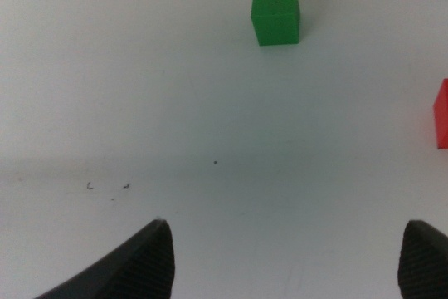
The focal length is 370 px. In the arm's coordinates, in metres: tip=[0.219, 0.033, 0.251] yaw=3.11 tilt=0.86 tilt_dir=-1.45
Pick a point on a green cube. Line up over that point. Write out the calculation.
Green cube: at (275, 13)
Where the gripper would land: below the image
Offset right in the image ~ -0.026 m
Offset up in the image ~ 0.309 m
Image right, in the arm's axes = (cos(yaw), sin(yaw)) = (cos(3.11), sin(3.11)) = (-1.000, 0.032)
Image up, in the arm's axes = (-sin(yaw), cos(yaw)) = (-0.032, -1.000)
Move = offset right * image right + offset up * image up = -0.026 * (-1.000, 0.032) + 0.309 * (-0.032, -1.000) = (0.016, -0.310) m
Goal = tip + move = (0.219, 0.033) + (0.016, -0.310) = (0.235, -0.277) m
Length of the move = sqrt(0.016**2 + (-0.310)**2) = 0.310 m
Lined up before moving (within 0.02 m)? 0.310 >= 0.02, so no
